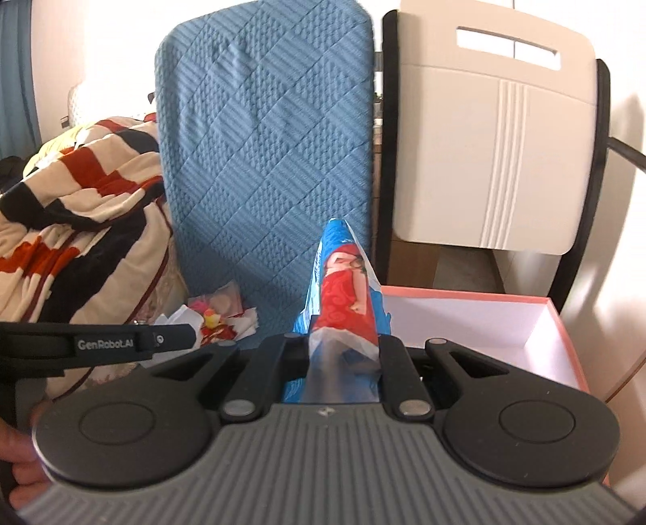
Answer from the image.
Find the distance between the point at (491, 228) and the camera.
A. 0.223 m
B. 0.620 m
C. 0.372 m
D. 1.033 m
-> C.
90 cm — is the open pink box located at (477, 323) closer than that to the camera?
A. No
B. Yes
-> B.
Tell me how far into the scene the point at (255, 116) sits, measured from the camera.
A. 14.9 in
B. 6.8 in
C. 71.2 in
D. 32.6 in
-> A.
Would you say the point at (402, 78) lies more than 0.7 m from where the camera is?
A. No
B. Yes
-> A.
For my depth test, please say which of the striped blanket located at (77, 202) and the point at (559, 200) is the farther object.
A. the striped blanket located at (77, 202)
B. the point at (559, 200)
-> A.
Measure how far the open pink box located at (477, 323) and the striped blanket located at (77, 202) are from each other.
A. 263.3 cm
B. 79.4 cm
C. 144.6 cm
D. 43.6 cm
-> B.
